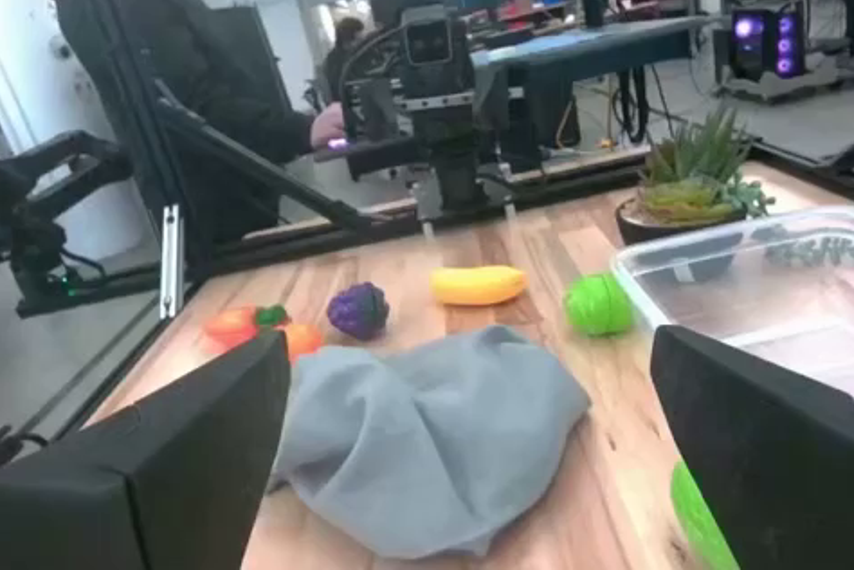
If the camera were level and pointing due south, would the green ball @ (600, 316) be toward the west or east?

west

To slide the green ball away from the banana, which way do I push it, right or left, from the camera's view?

right

